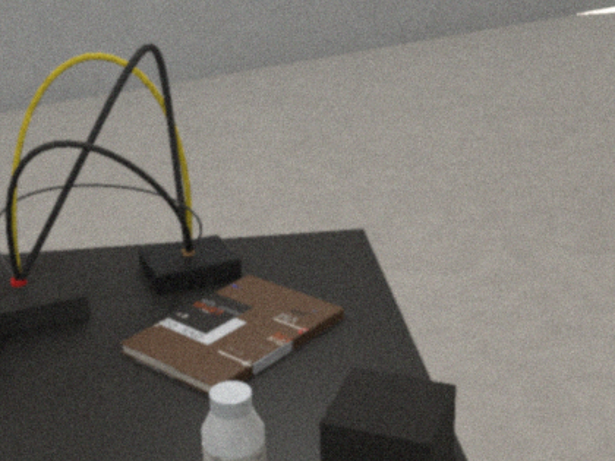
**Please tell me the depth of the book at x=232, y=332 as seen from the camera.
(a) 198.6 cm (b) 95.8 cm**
b

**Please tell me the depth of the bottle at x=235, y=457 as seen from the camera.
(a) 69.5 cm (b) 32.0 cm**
a

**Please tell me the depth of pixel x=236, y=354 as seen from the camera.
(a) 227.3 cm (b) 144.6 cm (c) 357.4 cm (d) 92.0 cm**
d

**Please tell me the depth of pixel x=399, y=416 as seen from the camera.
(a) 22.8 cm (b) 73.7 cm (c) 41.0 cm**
b

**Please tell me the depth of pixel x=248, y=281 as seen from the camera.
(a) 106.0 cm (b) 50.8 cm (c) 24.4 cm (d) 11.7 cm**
a

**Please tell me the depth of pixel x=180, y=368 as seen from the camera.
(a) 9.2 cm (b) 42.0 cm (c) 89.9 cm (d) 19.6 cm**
c

